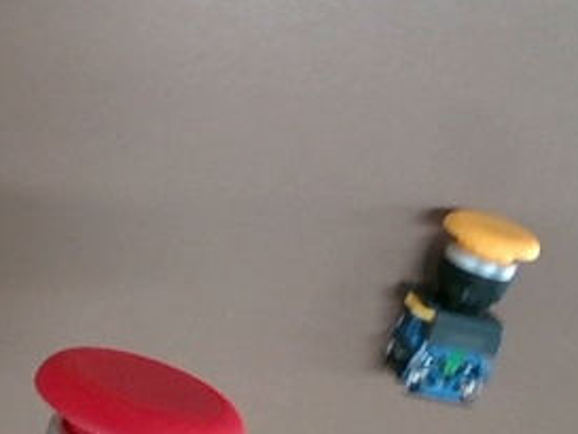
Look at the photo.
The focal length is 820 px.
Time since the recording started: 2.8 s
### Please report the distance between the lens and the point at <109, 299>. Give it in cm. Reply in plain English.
Approximately 33.7 centimetres.

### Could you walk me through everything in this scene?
Two push-button switches with mushroom-shaped caps are in view against a plain greyish-brown surface. The one on the right has a yellow-orange cap, a silvery collar and a dark body with a blue and green part at its end. Only the red cap and a bit of the collar of the other one show at the bottom left.

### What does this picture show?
It shows a yellow-orange mushroom push button and part of a red one on a plain greyish-brown surface.

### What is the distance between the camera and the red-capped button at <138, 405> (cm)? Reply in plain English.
I'd say 14.2 centimetres.

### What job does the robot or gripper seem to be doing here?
It may be handling or picking up push-button switches, though no grasp is visible.

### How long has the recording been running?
2.8 seconds

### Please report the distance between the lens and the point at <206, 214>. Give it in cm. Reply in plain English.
33.6 centimetres or so.

